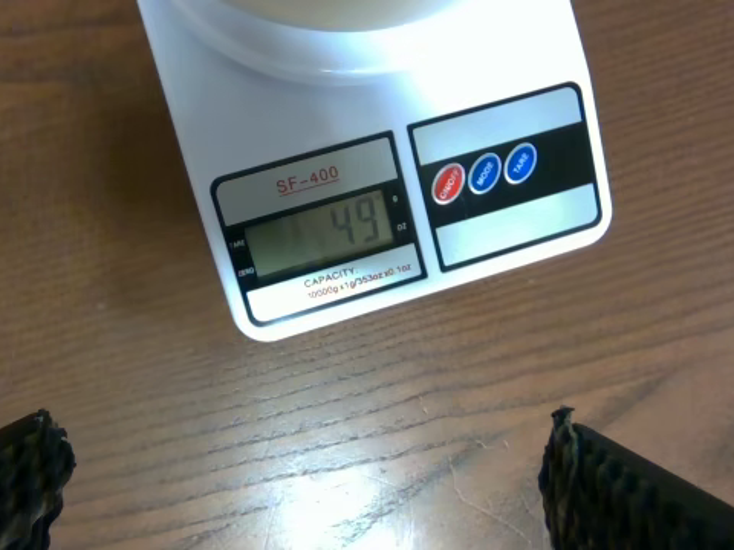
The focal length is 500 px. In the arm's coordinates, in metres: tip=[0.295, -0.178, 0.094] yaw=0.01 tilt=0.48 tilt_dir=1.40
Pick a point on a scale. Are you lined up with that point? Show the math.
Scale: at (392, 145)
Spot straight below the gripper: (282, 366)
Error right in the image ≈ 0.037 m
Error up in the image ≈ 0.083 m
Image right, in the arm's axes = (cos(yaw), sin(yaw)) = (cos(0.01), sin(0.01)) = (1.000, 0.010)
Image up, in the arm's axes = (-sin(yaw), cos(yaw)) = (-0.010, 1.000)
Move = error right · image right + error up · image up = 0.037 · (1.000, 0.010) + 0.083 · (-0.010, 1.000) = (0.036, 0.083) m
Target = tip + move = (0.295, -0.178) + (0.036, 0.083) = (0.331, -0.095) m
Length of the move = √(0.036² + 0.083²) = 0.090 m
Lined up (within 0.02 m)? 0.090 ≥ 0.02, so no
